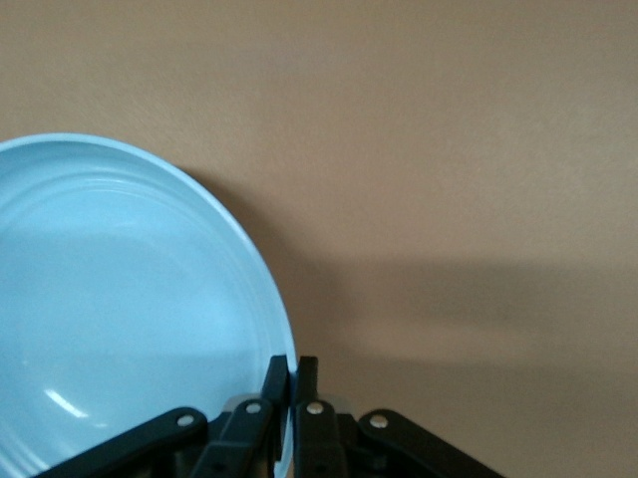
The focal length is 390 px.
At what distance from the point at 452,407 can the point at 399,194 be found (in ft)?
0.369

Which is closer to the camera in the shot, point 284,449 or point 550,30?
point 284,449

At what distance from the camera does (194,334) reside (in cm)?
17.0

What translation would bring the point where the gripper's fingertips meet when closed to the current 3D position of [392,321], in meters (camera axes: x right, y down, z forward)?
(0.046, -0.019, 0.029)

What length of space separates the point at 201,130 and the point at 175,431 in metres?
0.134

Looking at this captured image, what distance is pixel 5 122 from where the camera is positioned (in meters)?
0.186

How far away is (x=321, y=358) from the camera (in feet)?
0.638

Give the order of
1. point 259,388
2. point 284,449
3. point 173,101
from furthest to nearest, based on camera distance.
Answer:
1. point 173,101
2. point 259,388
3. point 284,449

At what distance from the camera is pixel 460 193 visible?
0.614ft

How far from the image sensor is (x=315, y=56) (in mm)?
182

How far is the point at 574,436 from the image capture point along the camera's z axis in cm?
19.8

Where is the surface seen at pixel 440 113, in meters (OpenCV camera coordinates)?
(0.057, -0.061, 0.184)

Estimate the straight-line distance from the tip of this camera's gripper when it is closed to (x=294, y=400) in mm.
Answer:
39

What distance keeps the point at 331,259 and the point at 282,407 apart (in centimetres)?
7.7

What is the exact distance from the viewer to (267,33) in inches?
7.13

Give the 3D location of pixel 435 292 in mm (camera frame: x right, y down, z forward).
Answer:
(56, 26, 191)

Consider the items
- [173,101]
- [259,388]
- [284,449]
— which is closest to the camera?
[284,449]

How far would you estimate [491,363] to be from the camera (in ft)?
0.638

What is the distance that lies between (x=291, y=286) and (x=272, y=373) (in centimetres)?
5.6

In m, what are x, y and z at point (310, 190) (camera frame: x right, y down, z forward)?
(-0.005, -0.024, 0.187)

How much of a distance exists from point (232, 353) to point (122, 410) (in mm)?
61

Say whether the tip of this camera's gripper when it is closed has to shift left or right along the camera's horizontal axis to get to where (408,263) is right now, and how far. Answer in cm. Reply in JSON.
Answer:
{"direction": "right", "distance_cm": 5.3}

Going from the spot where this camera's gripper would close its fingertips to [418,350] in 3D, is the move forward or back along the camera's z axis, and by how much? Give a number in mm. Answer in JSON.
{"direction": "forward", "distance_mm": 30}

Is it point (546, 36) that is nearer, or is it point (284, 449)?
point (284, 449)

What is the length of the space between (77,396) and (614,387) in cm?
26.3

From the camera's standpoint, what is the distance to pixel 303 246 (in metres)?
0.190

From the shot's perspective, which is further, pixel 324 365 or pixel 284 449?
pixel 324 365
